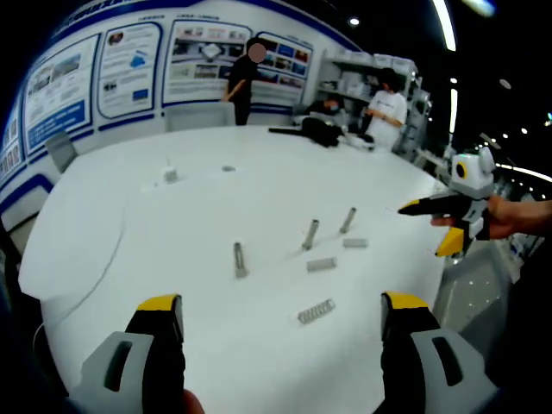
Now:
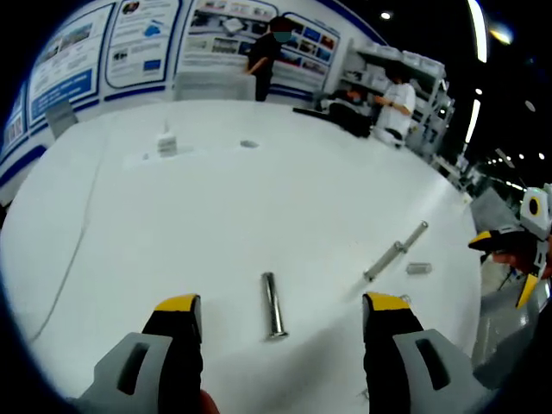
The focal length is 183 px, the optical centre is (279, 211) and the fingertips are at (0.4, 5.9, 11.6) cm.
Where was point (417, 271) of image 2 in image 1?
[353, 245]
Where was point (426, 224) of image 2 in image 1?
[354, 209]
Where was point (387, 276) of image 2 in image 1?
[324, 248]
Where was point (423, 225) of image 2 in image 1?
[352, 209]
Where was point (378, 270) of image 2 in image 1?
[312, 242]
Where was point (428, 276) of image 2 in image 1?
[366, 249]
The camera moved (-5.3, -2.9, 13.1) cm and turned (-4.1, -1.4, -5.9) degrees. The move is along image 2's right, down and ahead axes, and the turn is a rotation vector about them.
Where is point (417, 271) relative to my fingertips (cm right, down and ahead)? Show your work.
Same point in image 1: (353, 245)
Lens distortion: too large to triangulate
Depth by eye ~ 19.6 cm
Right of the camera ~ 19.6 cm
Down from the camera ~ 8.5 cm
Offset = (right, down, depth) - fingertips = (19.6, 8.5, 19.6) - (0.4, 5.9, 11.6) = (19.2, 2.6, 8.0) cm
If I closed now, would that point be between the fingertips? no
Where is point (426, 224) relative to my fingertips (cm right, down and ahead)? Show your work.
Same point in image 1: (354, 209)
Lens distortion: too large to triangulate
Depth by eye ~ 19.8 cm
Right of the camera ~ 20.9 cm
Down from the camera ~ 1.9 cm
Offset = (right, down, depth) - fingertips = (20.9, 1.9, 19.8) - (0.4, 5.9, 11.6) = (20.5, -4.0, 8.2) cm
If I closed now, would that point be between the fingertips? no
